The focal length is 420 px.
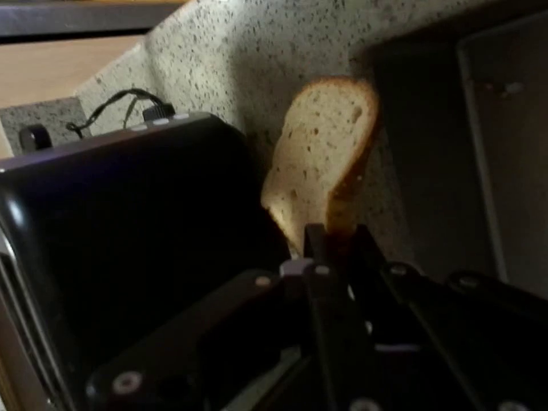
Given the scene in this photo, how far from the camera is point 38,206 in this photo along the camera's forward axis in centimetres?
23.6

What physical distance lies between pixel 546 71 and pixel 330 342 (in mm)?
335

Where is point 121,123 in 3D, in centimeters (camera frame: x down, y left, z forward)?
(-9.6, 17.6, 47.9)

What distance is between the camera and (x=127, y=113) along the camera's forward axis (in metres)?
0.463

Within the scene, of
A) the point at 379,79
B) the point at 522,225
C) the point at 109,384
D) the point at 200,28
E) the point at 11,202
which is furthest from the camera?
the point at 522,225

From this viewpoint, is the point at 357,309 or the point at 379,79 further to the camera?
the point at 379,79

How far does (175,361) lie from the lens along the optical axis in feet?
0.290

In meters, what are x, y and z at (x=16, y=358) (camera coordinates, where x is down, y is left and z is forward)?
(0.193, 0.324, 0.515)

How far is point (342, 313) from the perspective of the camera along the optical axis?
0.099m

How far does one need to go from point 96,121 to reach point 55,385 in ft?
1.126

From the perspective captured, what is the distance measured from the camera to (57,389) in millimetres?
267

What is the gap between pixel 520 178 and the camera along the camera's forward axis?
363 millimetres

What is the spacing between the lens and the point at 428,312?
0.100 meters

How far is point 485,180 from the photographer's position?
38.1 cm

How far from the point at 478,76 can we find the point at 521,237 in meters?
0.146

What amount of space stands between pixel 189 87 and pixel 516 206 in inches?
12.06

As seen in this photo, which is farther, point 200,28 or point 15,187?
point 200,28

